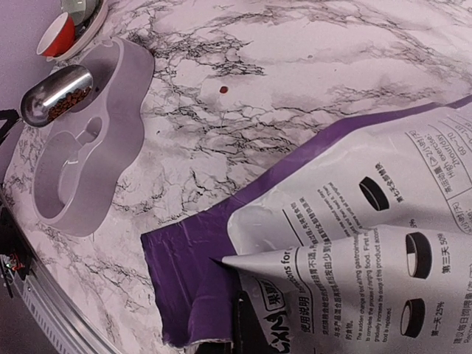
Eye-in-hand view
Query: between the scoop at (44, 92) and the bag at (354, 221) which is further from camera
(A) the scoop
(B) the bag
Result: A
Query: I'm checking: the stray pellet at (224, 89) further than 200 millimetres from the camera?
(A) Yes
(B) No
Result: A
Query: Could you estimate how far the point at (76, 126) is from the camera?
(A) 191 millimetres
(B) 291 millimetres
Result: B
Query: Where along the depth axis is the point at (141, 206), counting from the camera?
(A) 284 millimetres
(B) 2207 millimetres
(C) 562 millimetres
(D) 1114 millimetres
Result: A
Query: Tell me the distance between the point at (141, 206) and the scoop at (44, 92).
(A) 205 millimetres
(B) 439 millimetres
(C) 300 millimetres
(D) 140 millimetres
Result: A
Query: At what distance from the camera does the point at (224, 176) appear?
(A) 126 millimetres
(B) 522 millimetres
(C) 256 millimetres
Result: C
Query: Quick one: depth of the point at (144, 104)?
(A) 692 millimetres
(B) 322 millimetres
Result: B
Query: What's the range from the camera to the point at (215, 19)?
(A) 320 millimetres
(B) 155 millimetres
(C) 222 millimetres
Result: A
